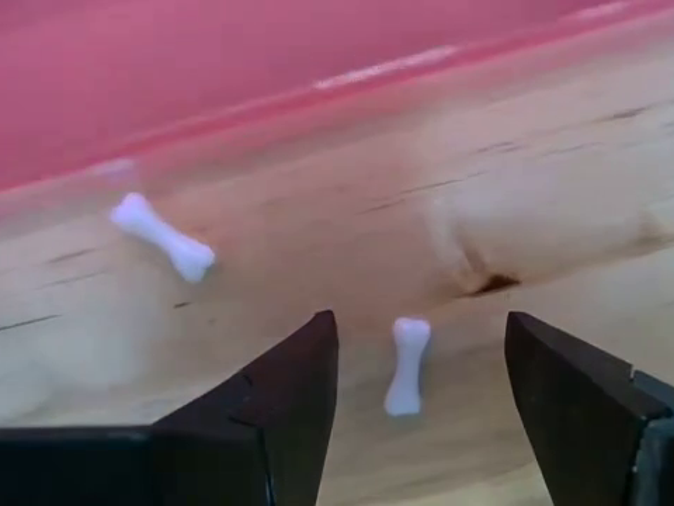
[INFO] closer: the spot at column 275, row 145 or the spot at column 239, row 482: the spot at column 239, row 482
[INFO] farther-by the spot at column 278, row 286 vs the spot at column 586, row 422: 4.8 cm
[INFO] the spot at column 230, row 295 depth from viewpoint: 11.7 cm
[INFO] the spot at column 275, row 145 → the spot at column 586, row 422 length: 8.6 cm
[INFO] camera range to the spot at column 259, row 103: 10.8 cm
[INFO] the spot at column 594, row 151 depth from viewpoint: 10.4 cm
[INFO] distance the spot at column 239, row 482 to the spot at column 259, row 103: 8.3 cm
